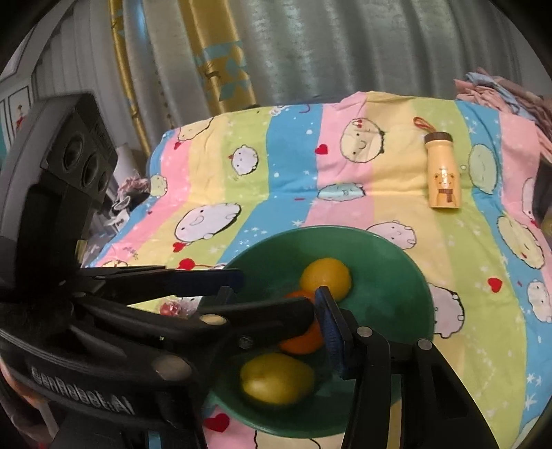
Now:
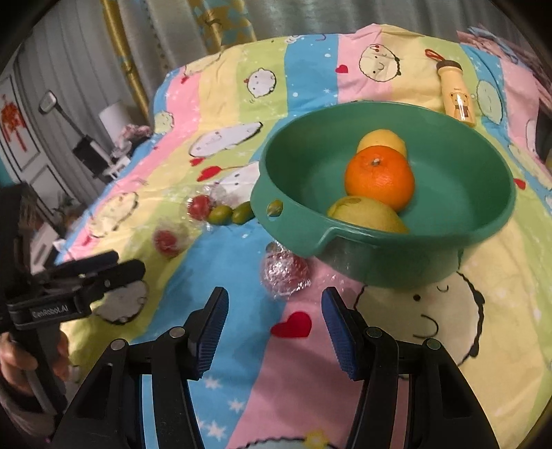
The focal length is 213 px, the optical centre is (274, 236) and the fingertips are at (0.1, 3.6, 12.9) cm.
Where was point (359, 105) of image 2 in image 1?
[316, 230]
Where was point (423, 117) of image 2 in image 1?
[375, 246]
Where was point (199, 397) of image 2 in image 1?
out of view
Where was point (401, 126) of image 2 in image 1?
[353, 252]
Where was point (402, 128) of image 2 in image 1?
[354, 254]
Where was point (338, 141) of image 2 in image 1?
[289, 264]
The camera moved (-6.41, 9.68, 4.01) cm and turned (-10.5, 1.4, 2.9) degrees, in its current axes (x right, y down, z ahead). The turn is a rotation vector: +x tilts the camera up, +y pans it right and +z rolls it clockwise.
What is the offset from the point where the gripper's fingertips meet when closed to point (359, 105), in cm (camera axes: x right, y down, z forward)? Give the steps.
Same point in image 1: (316, 230)
Lens distortion: too large to triangulate
Depth by eye ≈ 19.5 cm
Right of the camera ≈ 9.7 cm
Down from the camera ≈ -14.9 cm
Offset = (right, down, depth) − fingertips = (9.7, -14.9, 19.5) − (0.1, 3.6, 12.9) = (9.6, -18.5, 6.6) cm
Would closing now pinch that exact spot? no
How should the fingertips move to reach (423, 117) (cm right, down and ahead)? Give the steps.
Same point in image 1: (375, 246)
Lens distortion: too large to triangulate
Depth by eye ≈ 16.2 cm
Right of the camera ≈ 16.3 cm
Down from the camera ≈ -12.9 cm
Offset = (right, down, depth) − fingertips = (16.3, -12.9, 16.2) − (0.1, 3.6, 12.9) = (16.2, -16.5, 3.3) cm
Would closing now pinch that exact spot? no
